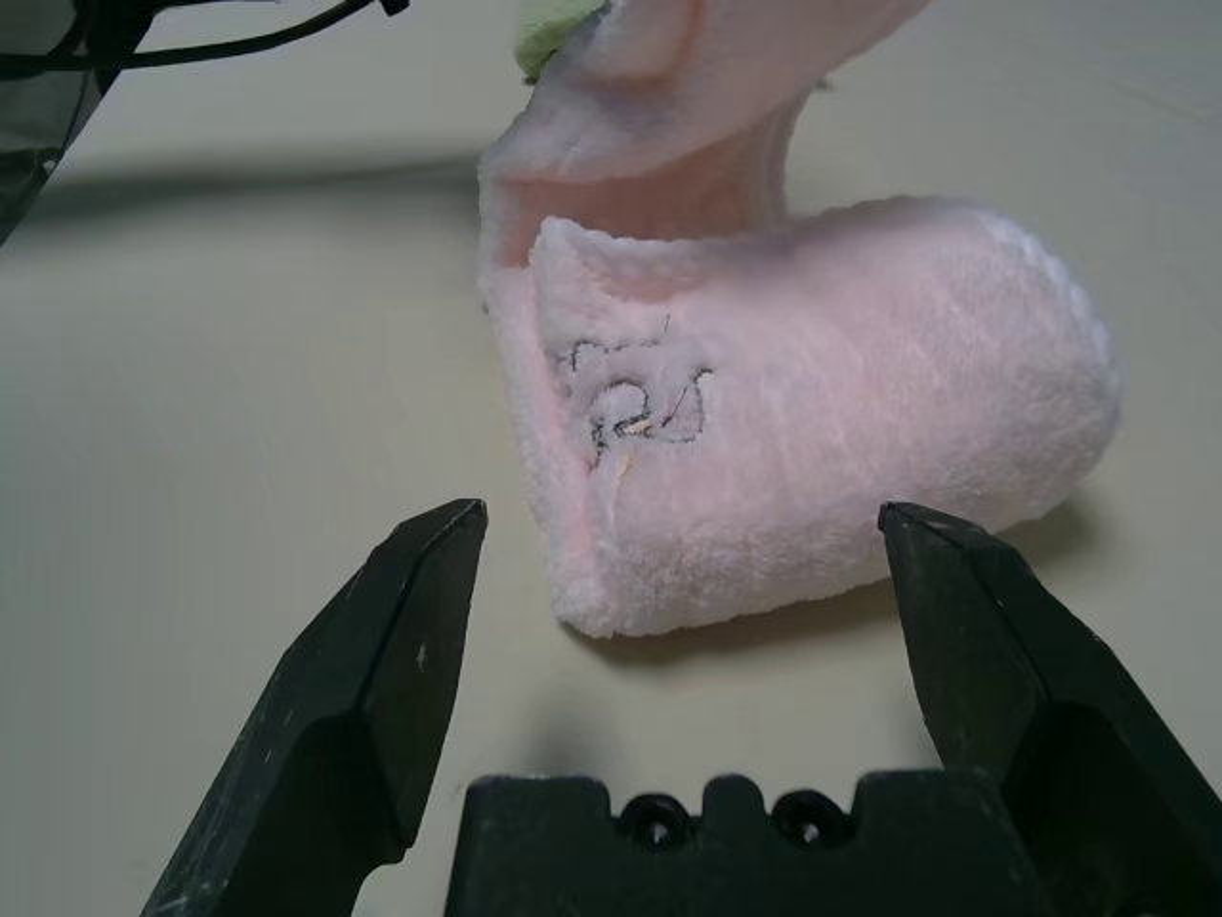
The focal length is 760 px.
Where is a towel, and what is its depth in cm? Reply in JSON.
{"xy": [736, 373], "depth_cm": 17.5}
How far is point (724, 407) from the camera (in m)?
0.169
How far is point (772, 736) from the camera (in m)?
0.150
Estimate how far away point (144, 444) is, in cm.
20.8
